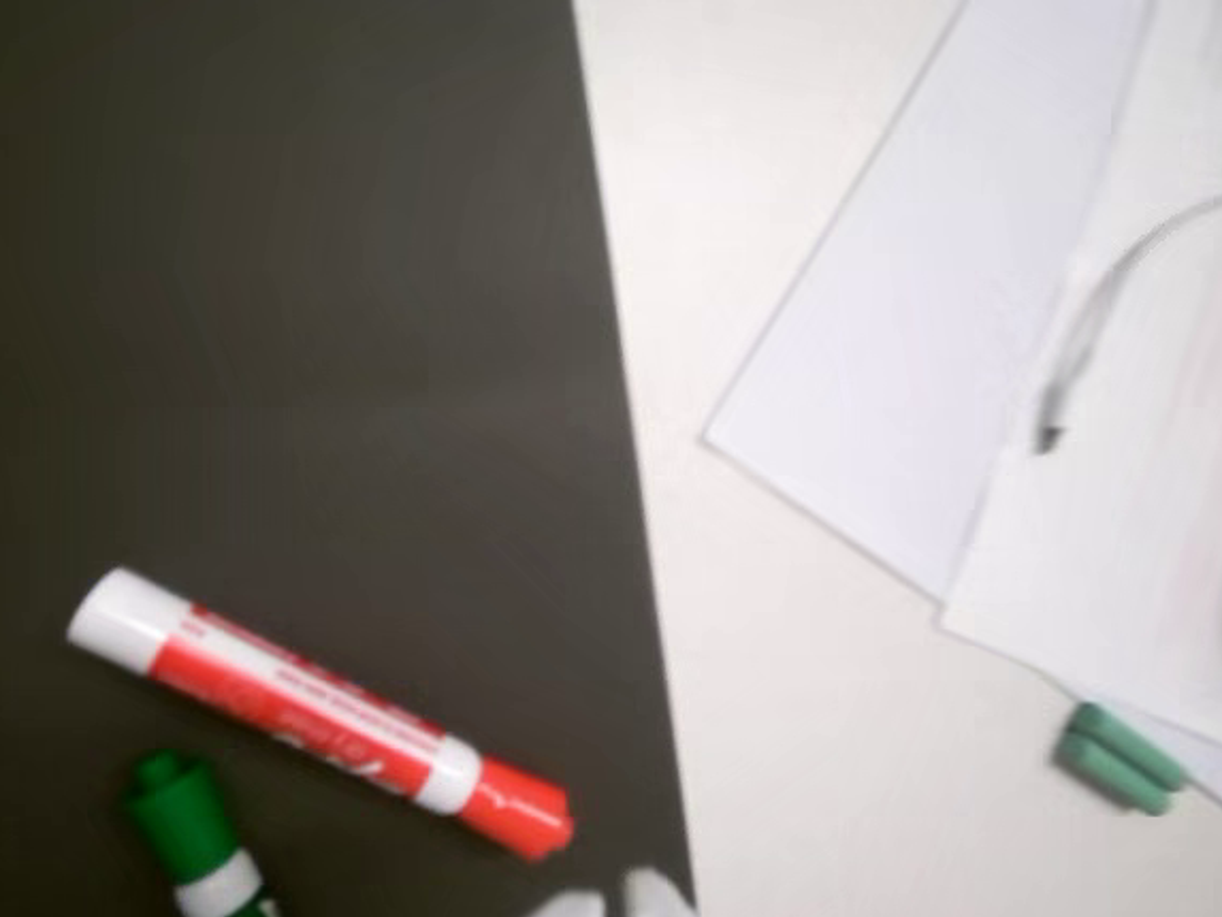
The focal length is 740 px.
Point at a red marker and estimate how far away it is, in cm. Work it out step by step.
Position in the image: (131, 621)
Endpoints: (85, 599), (570, 835)
Span in the image = √((570 - 85)² + (835 - 599)²) = 539 px
Actual span ≈ 12.6 cm
Depth = focal length × actual span / span in the image = 740 × 12.6 / 539 = 17.3 cm
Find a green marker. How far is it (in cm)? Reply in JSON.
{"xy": [173, 802], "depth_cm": 17.0}
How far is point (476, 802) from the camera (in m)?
0.18
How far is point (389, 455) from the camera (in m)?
0.19
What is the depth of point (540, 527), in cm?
19.7
